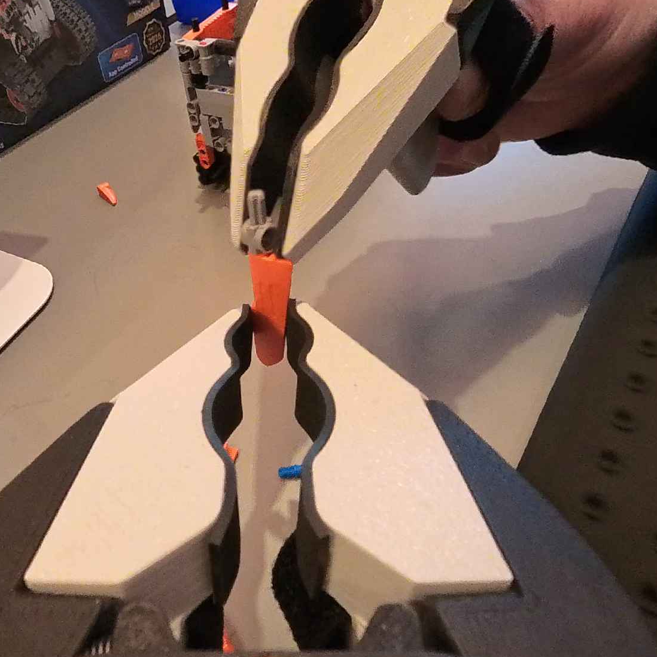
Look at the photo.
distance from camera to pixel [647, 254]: 0.28 meters
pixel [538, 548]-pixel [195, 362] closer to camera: Pixel [538, 548]
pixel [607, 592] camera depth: 0.06 meters
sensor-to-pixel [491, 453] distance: 0.09 meters
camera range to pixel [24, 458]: 0.22 meters
